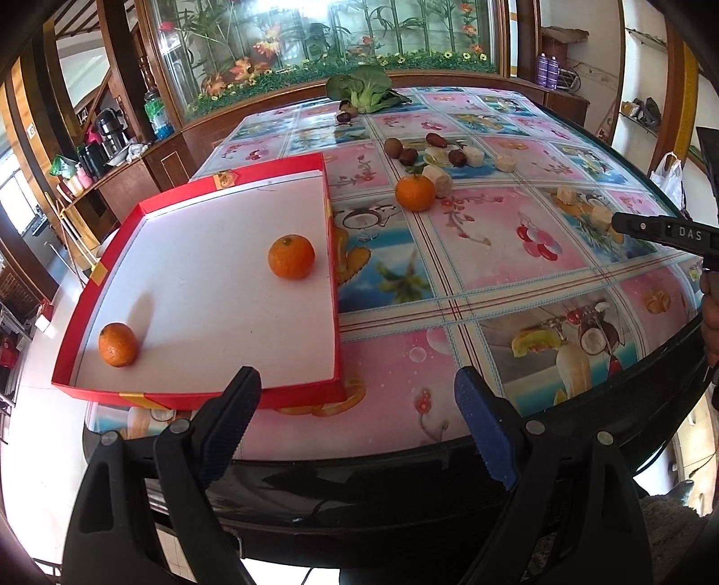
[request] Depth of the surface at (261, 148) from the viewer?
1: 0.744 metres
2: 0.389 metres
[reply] 2
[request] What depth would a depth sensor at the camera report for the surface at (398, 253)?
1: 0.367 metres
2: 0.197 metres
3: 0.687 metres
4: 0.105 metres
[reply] 2
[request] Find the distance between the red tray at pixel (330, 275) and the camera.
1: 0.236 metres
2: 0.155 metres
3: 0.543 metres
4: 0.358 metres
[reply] 2
